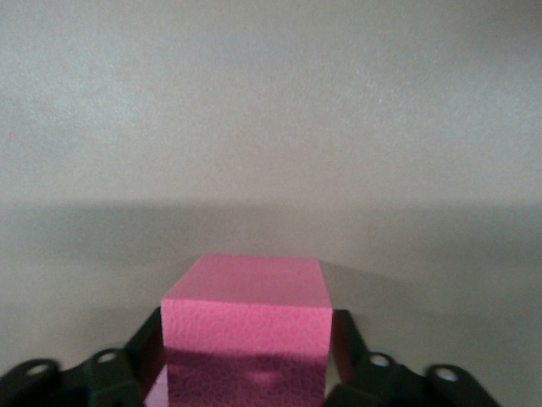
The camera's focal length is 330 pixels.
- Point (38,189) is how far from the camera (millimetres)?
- 171 mm.
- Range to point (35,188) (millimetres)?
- 171 mm.
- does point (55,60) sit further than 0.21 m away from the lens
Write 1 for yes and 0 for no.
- 0
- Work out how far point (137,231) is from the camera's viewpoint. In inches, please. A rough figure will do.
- 7 in.
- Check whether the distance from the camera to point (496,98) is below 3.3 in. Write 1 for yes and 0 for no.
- 0
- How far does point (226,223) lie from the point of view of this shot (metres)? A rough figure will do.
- 0.17 m.
